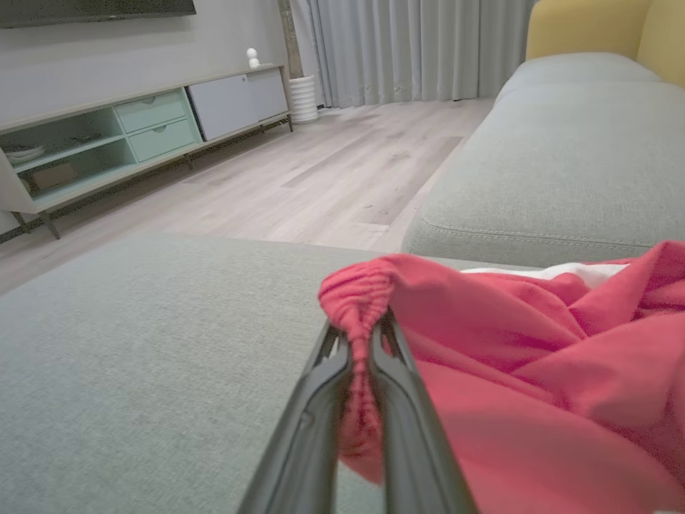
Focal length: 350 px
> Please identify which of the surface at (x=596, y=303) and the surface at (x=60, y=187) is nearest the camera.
surface at (x=596, y=303)
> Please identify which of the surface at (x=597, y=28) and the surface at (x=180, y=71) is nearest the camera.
surface at (x=597, y=28)
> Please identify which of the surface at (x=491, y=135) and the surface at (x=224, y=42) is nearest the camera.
surface at (x=491, y=135)
